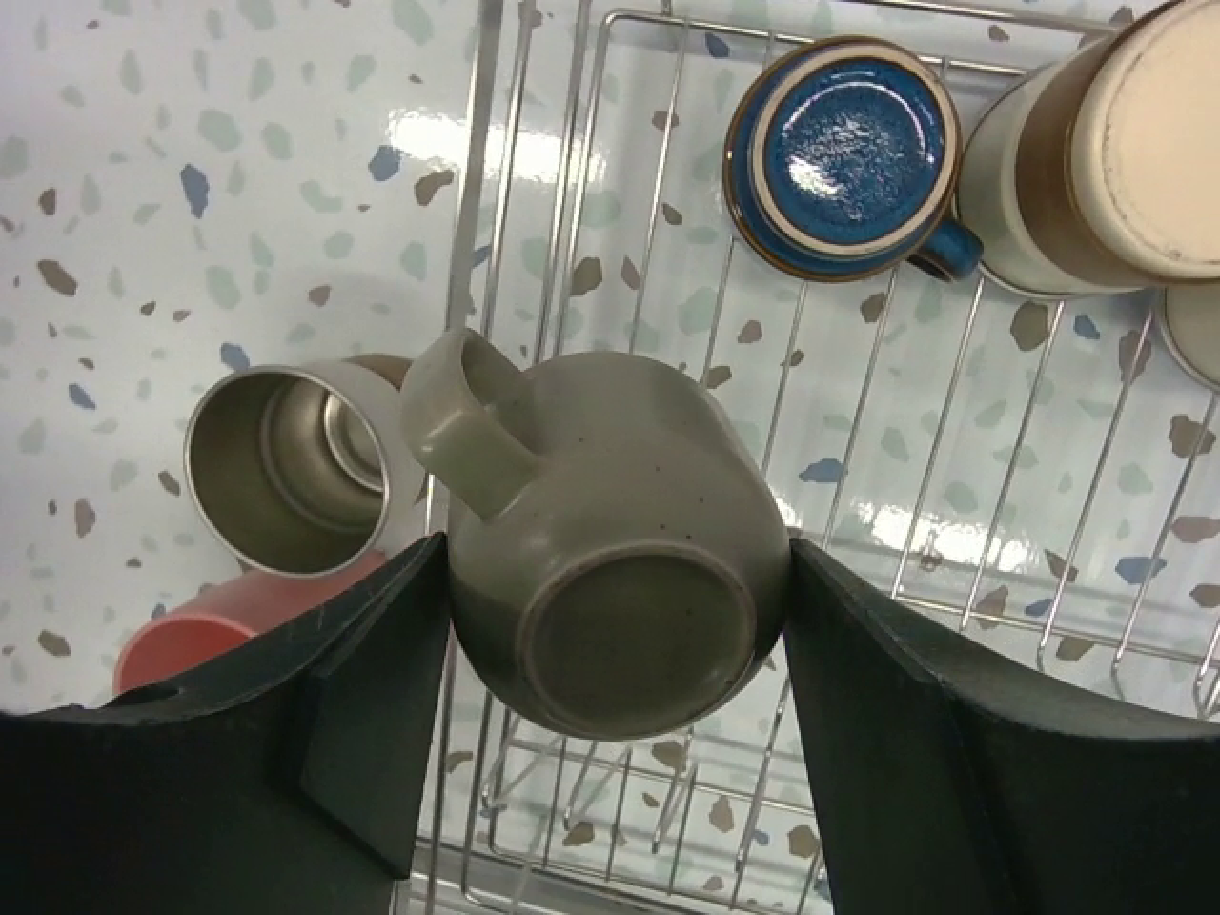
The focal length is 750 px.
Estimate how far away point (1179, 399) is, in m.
0.289
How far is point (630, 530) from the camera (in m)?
0.112
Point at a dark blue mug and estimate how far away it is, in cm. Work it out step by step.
Location: (839, 149)
Endpoints: (724, 165), (960, 153)
Span in the image = √((960 − 724)² + (165 − 153)²) = 236 px
Real span ≈ 6.0 cm
Depth = focal length × real span ÷ span in the image = 750 × 6.0 ÷ 236 = 19.1 cm
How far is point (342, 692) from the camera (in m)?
0.089
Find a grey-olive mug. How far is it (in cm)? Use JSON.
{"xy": [610, 544], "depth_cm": 11.1}
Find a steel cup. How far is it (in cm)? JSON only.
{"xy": [286, 467], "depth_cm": 31.1}
